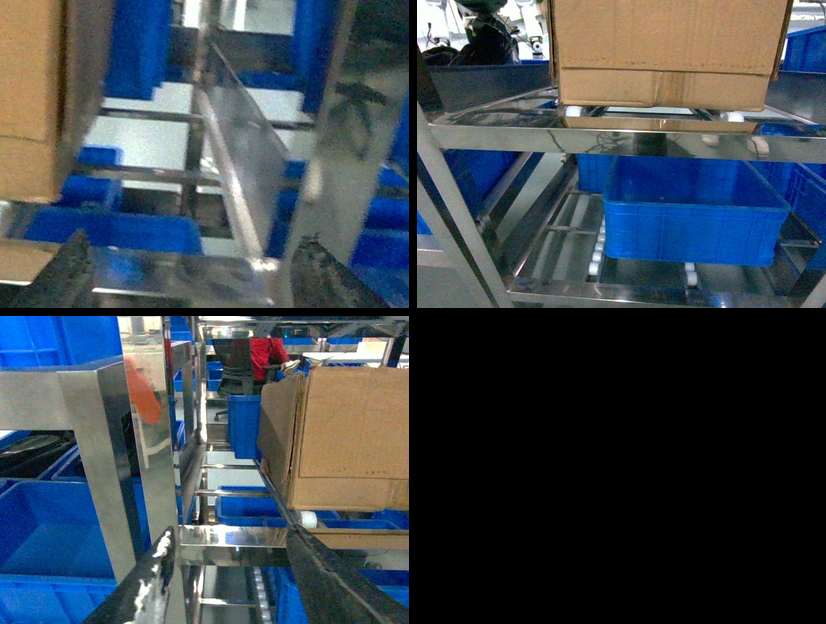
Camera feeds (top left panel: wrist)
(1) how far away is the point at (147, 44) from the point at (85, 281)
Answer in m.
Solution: Approx. 0.644 m
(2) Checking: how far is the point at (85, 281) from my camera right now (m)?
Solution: Approx. 0.082 m
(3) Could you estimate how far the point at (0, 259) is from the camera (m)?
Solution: Approx. 0.326 m
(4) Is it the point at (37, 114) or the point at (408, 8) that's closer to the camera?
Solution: The point at (408, 8)
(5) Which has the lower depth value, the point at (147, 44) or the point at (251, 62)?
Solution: The point at (147, 44)
